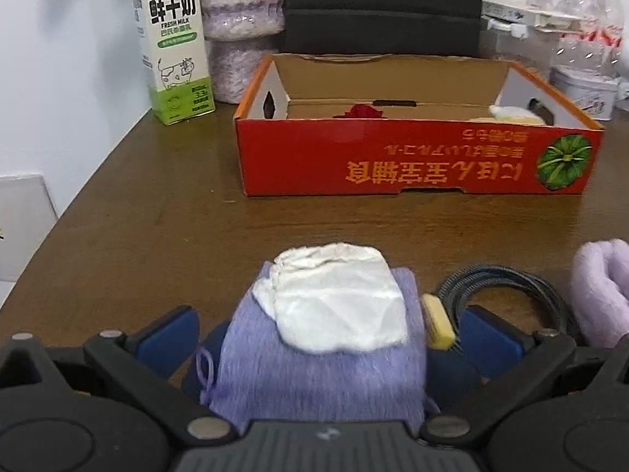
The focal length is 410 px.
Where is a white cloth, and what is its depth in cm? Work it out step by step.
Position in the image: (333, 297)
Edge pixels: (261, 307), (401, 291)
Size in the image = sqrt((401 - 261)^2 + (307 - 291)^2) = 141 px
Actual size: about 7.6 cm
Depth = focal length * actual size / size in the image = 410 * 7.6 / 141 = 22.1 cm
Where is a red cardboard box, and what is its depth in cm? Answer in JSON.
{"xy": [437, 136], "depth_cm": 31.3}
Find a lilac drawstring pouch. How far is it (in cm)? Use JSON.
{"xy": [264, 379], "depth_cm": 16.4}
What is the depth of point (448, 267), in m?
0.28
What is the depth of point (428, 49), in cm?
49.7
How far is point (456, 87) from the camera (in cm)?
51.5
